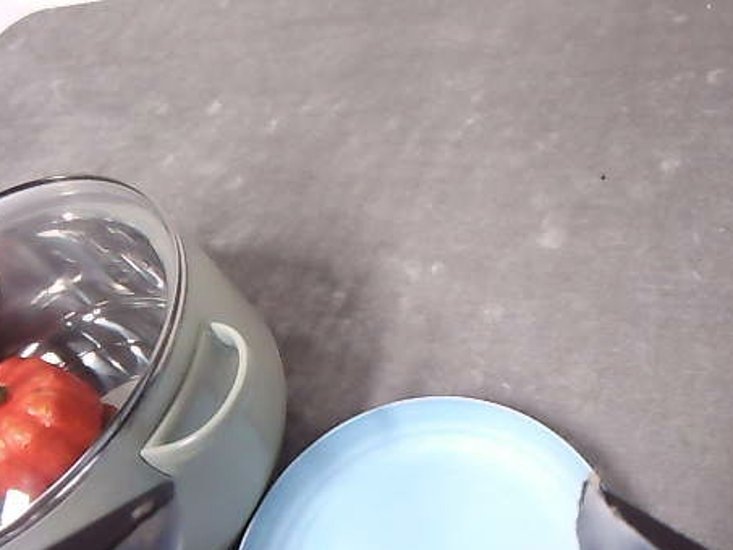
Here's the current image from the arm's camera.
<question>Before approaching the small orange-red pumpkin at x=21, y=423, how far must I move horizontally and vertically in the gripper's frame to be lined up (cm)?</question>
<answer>left 18.1, down 9.2</answer>
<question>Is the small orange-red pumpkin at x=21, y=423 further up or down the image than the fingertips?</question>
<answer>up</answer>
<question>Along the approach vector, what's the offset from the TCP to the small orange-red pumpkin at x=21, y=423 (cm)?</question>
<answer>22.1</answer>
